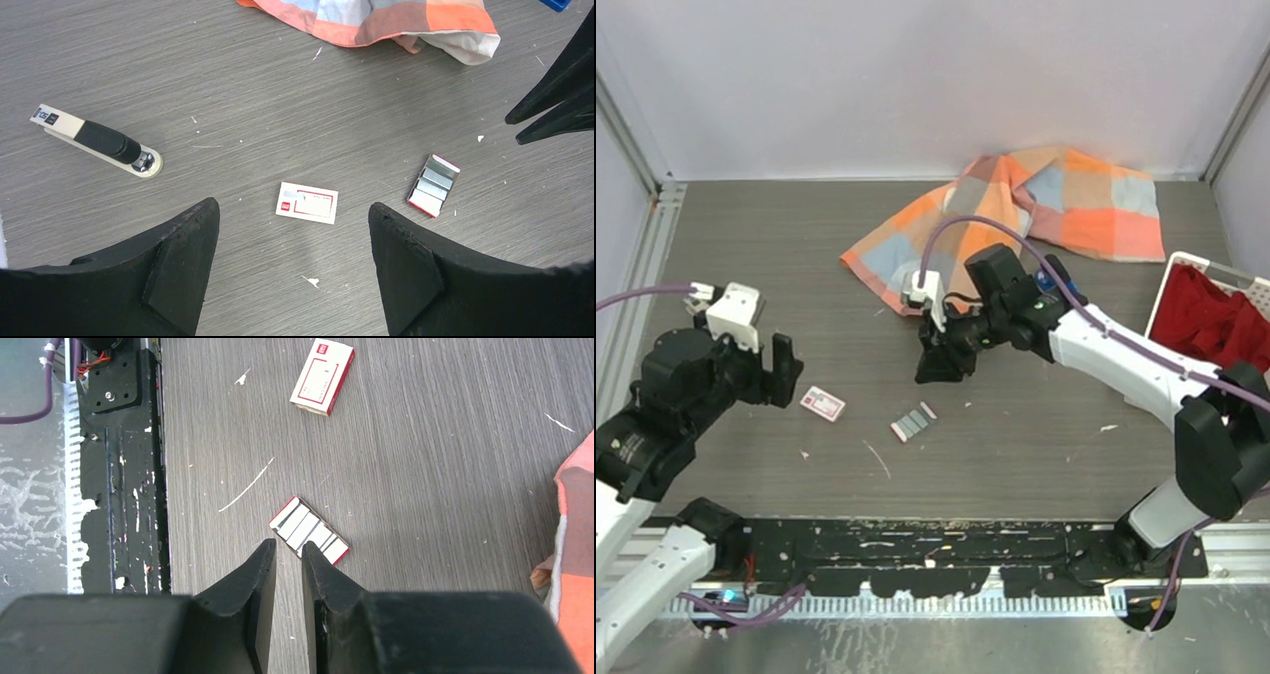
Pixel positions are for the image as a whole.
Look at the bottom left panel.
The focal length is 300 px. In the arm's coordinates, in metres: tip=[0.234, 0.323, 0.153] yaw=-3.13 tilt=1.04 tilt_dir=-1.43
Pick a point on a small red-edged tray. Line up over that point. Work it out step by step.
Small red-edged tray: at (310, 532)
Where the gripper would land: (321, 550)
Offset right in the picture ≈ -0.010 m
Offset up in the picture ≈ 0.016 m
Picture right, in the arm's axes = (cos(yaw), sin(yaw)) = (cos(-3.13), sin(-3.13)) = (-1.000, -0.012)
Picture up, in the arm's axes = (-sin(yaw), cos(yaw)) = (0.012, -1.000)
Move = offset right × picture right + offset up × picture up = -0.010 × (-1.000, -0.012) + 0.016 × (0.012, -1.000) = (0.010, -0.016) m
New position = tip + move = (0.234, 0.323) + (0.010, -0.016) = (0.244, 0.307) m
Length of the move = √(0.010² + (-0.016)²) = 0.019 m
Lined up already (within 0.02 m)? 0.019 < 0.02, so yes
